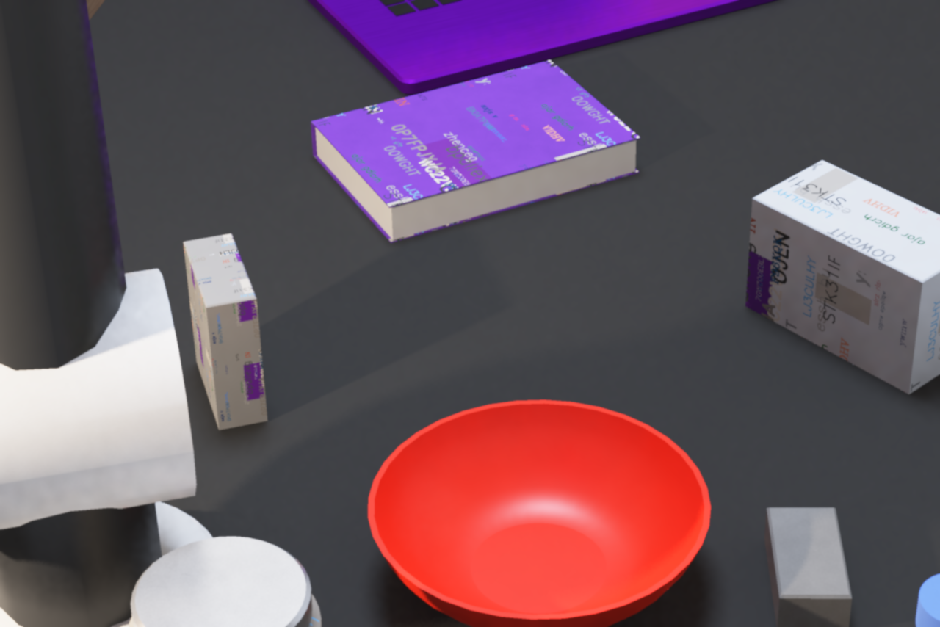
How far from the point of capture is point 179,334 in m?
1.266

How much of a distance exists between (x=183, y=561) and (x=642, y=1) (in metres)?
0.768

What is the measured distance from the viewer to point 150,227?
1.365 m

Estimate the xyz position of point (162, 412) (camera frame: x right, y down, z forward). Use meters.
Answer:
(-0.134, 0.043, 0.936)

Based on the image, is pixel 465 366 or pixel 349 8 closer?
pixel 465 366

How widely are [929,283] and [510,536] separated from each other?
0.886ft

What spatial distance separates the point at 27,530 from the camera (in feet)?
3.180

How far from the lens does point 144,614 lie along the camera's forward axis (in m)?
0.919

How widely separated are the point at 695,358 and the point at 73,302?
435 millimetres

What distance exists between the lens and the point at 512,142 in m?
1.391

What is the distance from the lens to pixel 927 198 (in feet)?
4.513

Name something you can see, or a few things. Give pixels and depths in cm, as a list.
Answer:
- block (807, 567): 105.2 cm
- bowl (539, 515): 111.7 cm

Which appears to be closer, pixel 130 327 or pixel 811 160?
pixel 130 327

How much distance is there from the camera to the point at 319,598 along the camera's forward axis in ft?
3.521

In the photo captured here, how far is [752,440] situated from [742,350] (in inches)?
3.31

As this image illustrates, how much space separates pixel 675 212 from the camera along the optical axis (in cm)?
136.7

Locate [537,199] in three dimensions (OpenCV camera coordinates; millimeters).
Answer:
(44, -73, 1382)

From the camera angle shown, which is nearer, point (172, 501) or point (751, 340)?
point (172, 501)
